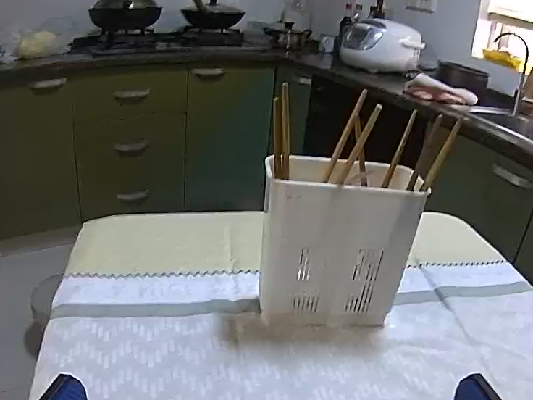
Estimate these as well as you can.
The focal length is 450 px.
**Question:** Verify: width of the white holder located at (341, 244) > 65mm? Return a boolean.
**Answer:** True

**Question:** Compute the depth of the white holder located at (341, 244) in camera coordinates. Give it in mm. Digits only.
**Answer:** 394

